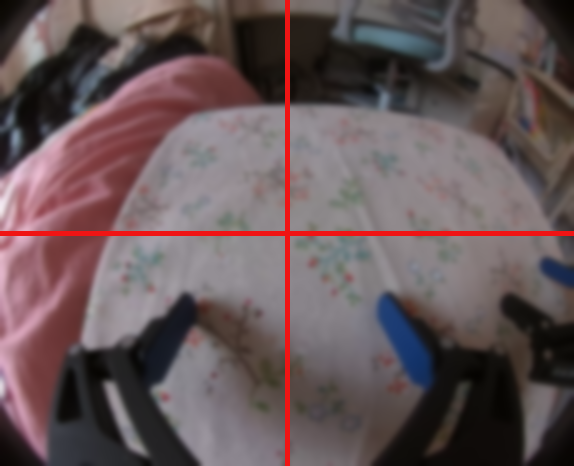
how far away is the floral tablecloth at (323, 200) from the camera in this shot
about 14.9 centimeters
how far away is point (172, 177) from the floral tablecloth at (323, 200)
about 12.3 centimeters
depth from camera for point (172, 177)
about 16.3 centimeters
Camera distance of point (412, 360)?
about 6.3 centimeters
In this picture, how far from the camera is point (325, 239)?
about 13.1 centimeters
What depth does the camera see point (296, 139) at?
about 19.1 centimeters
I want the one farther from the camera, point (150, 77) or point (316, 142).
point (150, 77)
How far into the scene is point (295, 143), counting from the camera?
about 18.8 centimeters
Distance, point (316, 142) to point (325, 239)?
about 10.4 centimeters
